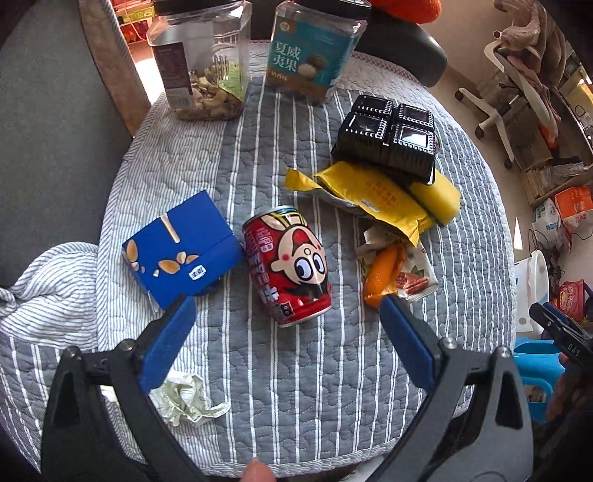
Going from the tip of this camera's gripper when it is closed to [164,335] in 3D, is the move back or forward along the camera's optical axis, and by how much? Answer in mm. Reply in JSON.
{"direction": "back", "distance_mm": 55}

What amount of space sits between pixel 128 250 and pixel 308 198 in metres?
0.180

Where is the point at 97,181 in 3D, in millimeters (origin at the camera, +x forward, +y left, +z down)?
(153, 175, -48)

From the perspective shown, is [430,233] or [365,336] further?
[430,233]

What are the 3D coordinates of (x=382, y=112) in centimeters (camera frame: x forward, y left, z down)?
(21.6, -10.9, -13.7)

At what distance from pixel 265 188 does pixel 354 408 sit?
248 millimetres

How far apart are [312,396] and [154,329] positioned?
0.171 meters

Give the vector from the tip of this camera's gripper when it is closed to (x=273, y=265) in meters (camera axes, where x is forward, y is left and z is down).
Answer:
(0.033, 0.009, -0.012)

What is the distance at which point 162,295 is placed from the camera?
161 mm

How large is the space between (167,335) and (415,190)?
24.5cm

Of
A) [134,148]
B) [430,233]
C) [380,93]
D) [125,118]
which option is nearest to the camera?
[125,118]

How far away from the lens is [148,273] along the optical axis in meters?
0.160

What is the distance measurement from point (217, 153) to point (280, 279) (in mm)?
155

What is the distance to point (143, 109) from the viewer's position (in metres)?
0.204

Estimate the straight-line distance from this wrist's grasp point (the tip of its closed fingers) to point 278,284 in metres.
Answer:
0.030

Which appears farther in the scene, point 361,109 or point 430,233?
point 430,233

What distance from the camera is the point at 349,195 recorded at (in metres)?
0.223

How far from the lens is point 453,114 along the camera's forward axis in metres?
0.844

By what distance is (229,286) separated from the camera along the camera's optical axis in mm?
196

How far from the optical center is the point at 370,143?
20.3 cm

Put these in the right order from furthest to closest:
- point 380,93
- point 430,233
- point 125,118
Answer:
point 380,93 → point 430,233 → point 125,118

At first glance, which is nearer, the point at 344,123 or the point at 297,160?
the point at 344,123

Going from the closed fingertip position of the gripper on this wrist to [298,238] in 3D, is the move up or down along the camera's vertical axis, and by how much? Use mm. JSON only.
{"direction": "up", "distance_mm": 31}

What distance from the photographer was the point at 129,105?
0.173m

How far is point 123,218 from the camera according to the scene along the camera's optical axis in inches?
7.21

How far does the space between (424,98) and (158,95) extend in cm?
47.0

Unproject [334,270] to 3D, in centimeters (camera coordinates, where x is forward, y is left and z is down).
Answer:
(21.5, -4.7, 3.6)
